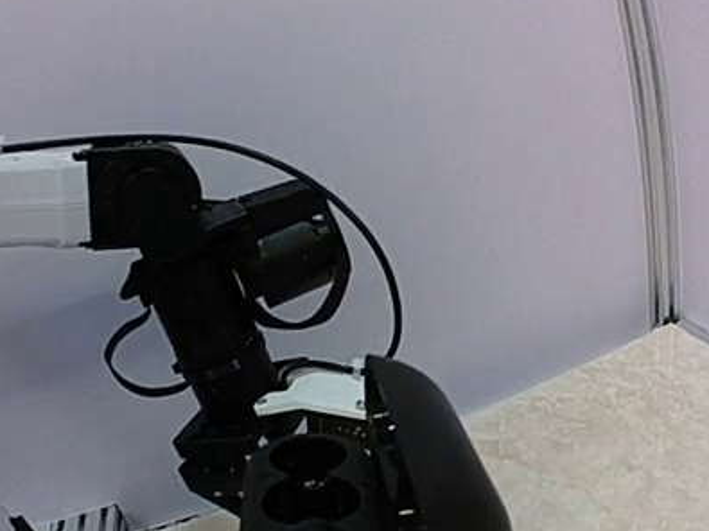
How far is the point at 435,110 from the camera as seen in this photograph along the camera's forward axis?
1.939ft

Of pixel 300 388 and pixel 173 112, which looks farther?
pixel 173 112

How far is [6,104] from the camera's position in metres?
0.480

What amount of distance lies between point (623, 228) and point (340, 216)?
1.164ft

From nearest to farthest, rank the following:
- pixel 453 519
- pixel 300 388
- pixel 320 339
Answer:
pixel 453 519, pixel 300 388, pixel 320 339

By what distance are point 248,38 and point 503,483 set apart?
0.472m

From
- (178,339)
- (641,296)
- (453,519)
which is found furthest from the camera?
(641,296)

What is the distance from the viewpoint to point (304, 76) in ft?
1.796

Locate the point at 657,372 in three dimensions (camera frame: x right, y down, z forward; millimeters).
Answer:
(340, 114, 620)

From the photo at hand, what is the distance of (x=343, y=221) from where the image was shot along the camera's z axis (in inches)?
23.61

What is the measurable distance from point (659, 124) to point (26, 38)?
66.7 centimetres

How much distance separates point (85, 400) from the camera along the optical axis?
59.2cm

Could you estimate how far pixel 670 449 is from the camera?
20.12 inches

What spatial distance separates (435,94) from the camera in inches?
23.06

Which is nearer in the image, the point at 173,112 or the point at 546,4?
the point at 173,112

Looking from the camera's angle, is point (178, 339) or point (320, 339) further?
point (320, 339)

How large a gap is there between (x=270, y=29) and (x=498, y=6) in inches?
9.12

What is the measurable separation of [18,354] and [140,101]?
28.7 cm

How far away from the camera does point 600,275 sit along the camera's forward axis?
2.315 feet

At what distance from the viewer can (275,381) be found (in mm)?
394

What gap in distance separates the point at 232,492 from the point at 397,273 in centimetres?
32.5

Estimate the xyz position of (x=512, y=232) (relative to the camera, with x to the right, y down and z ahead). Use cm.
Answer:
(17.3, -3.7, 65.6)

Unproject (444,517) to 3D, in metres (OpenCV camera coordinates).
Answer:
(0.011, 0.030, 0.069)
